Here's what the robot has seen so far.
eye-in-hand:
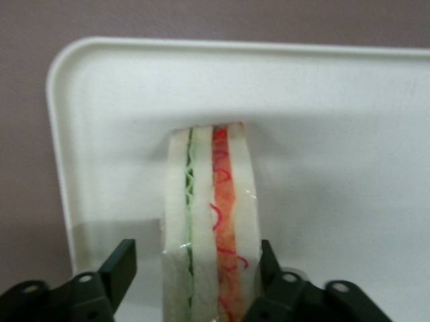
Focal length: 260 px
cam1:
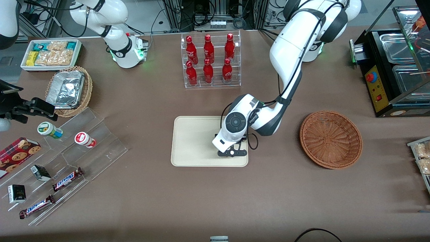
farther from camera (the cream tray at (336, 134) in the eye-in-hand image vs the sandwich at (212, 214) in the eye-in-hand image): the cream tray
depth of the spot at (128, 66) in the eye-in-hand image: 0.16m
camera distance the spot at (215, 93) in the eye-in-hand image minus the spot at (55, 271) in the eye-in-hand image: -0.03m
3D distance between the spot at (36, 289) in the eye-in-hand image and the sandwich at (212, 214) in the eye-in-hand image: 0.08m
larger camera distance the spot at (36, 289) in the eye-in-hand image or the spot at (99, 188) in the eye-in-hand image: the spot at (99, 188) in the eye-in-hand image
